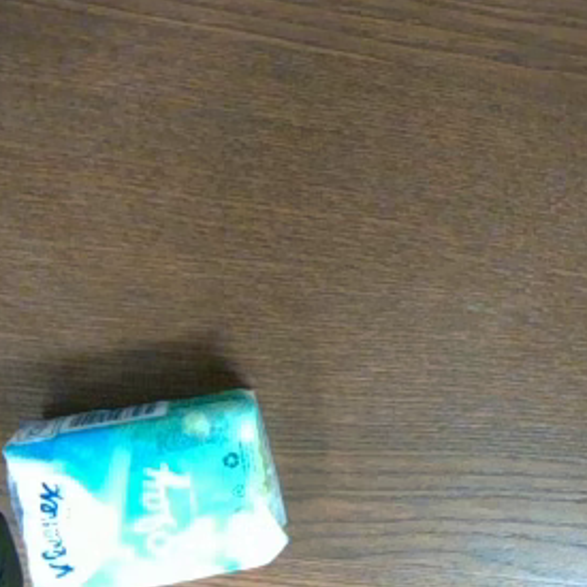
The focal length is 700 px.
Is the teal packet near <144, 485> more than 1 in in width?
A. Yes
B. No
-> A.
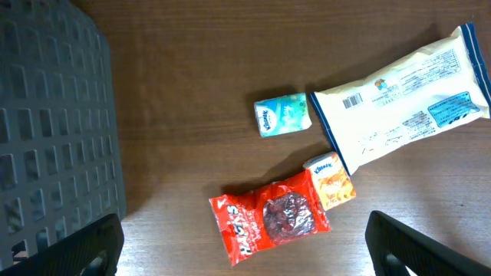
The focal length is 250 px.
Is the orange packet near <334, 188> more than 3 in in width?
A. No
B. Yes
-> A.
